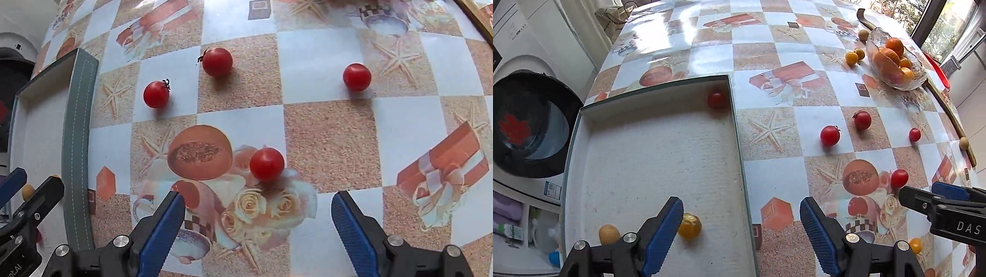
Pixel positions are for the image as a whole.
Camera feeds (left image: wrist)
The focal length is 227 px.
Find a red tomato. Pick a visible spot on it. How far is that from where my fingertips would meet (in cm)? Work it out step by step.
Where the fingertips would meet: pixel (259, 198), depth ≈ 12.9 cm
Red tomato: pixel (266, 164), depth ≈ 13.4 cm
Forward = object depth - fingertip depth = 13.4 - 12.9 = 0.5 cm
Right of the fingertips ≈ 0.5 cm
Down from the fingertips ≈ -1.9 cm
Straight-line distance = √(forward² + right² + down²) = √(0.5² + 0.5² + (-1.9)²) = 2.0 cm
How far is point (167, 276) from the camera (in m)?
0.150
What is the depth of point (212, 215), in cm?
15.3
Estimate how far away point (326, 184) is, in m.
0.144
